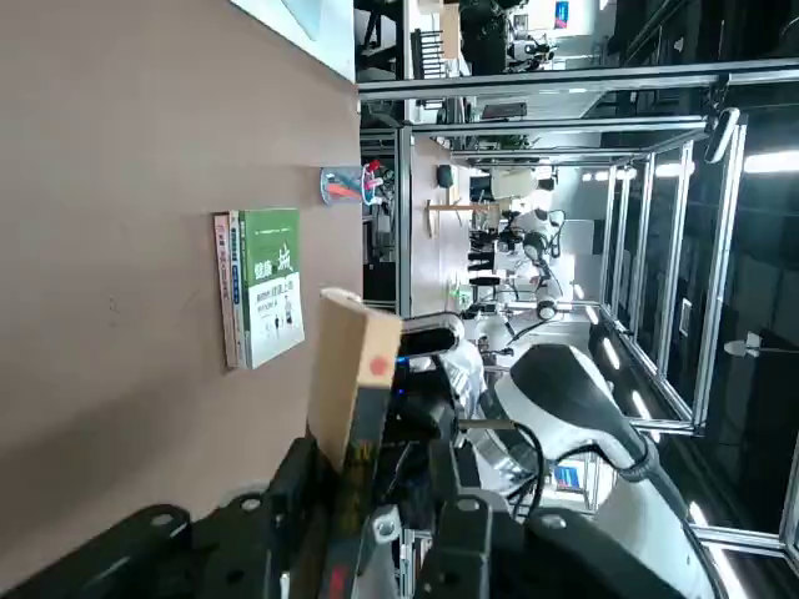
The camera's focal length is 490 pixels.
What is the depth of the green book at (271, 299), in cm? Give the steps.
Actual span ≈ 23.5 cm
Opposite edges: (267, 210), (274, 356)
Span in the image = √((274 - 267)² + (356 - 210)²) = 146 px
Distance = focal length · actual span / span in the image = 490 · 23.5 / 146 = 78.9 cm
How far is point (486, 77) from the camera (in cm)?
117.7
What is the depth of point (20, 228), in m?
0.417
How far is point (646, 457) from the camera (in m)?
0.472
